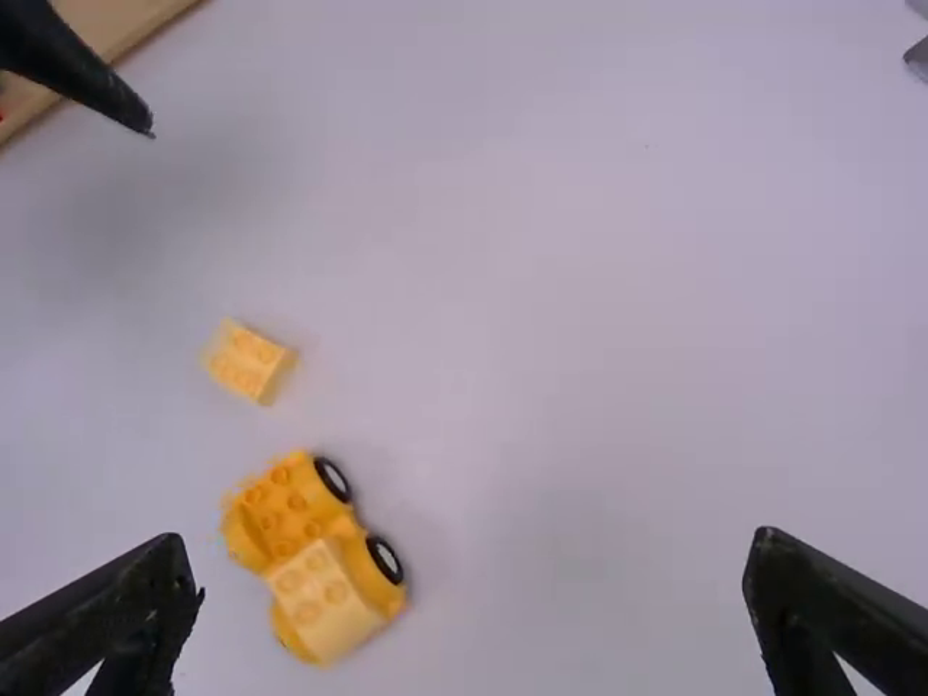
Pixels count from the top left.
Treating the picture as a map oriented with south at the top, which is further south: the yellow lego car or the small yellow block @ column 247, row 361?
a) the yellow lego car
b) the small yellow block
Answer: b) the small yellow block
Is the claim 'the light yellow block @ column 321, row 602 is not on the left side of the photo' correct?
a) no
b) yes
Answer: a) no
